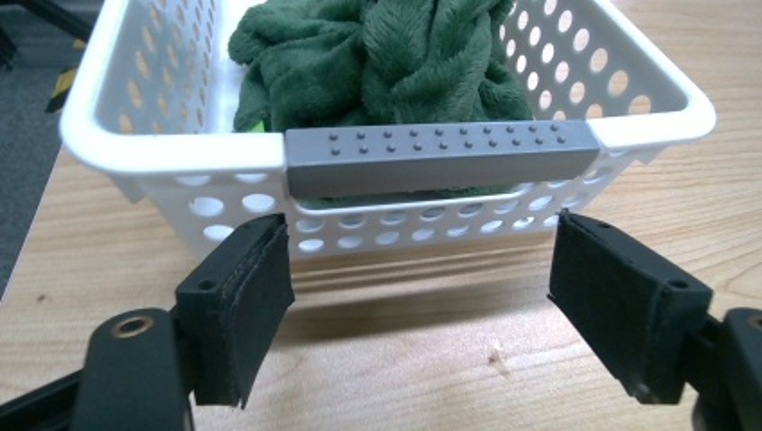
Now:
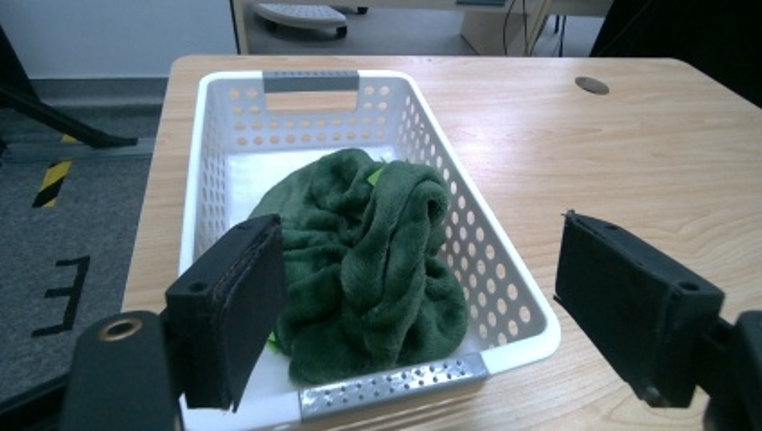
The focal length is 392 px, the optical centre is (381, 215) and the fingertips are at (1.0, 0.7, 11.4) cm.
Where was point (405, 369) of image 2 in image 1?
[465, 124]
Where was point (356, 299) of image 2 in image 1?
[386, 58]
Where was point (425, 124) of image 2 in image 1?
out of view
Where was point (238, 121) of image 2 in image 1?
out of view
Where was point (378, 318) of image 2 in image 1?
[419, 83]
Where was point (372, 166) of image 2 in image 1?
out of view
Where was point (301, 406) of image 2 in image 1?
[287, 151]
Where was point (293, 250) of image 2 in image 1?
[298, 39]
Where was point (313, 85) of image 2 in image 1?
out of view
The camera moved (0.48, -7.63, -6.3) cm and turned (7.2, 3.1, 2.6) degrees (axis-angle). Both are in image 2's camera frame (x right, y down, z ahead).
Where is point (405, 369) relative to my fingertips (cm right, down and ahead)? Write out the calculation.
In image 1: (465, 124)
Lens distortion: small
Without the rotation = (465, 124) rotated by (-7.2, -3.1, -2.6) degrees = (439, 172)
Shift in y = 172 − 369 = -197 px
Pixels from centre = 172 − 215 = -43 px
Depth = (focal length × move down − pixels from centre × move ahead) ÷ shift = (392 × (-7.63) − (-43) × (-6.3)) ÷ (-197) = (-2990.96 − 270.9) ÷ (-197) = -3261.86 ÷ (-197) = 16.6 cm
Right of the camera = (x − centre x) × depth ÷ focal length = (405 − 381) × 16.6 ÷ 392 = 1.0 cm
Down from the camera = (y − centre y) × depth ÷ focal length = (369 − 215) × 16.6 ÷ 392 = 6.5 cm
Offset = (right, down, depth) − fingertips = (1.0, 6.5, 16.6) − (1.0, 0.7, 11.4) = (0.0, 5.8, 5.2) cm
Between the fingers? no
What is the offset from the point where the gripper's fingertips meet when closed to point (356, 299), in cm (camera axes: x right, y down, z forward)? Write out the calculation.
In image 1: (386, 58)
Lens distortion: small
Without the rotation = (386, 58) rotated by (-7.2, -3.1, -2.6) degrees = (359, 113)
Shift in y = 113 − 299 = -186 px
Pixels from centre = 113 − 215 = -102 px
Depth = (focal length × move down − pixels from centre × move ahead) ÷ shift = (392 × (-7.63) − (-102) × (-6.3)) ÷ (-186) = (-2990.96 − 642.6) ÷ (-186) = -3633.56 ÷ (-186) = 19.5 cm
Right of the camera = (x − centre x) × depth ÷ focal length = (356 − 381) × 19.5 ÷ 392 = -1.2 cm
Down from the camera = (y − centre y) × depth ÷ focal length = (299 − 215) × 19.5 ÷ 392 = 4.2 cm
Offset = (right, down, depth) − fingertips = (-1.2, 4.2, 19.5) − (1.0, 0.7, 11.4) = (-2.2, 3.5, 8.1) cm
Between the fingers? no
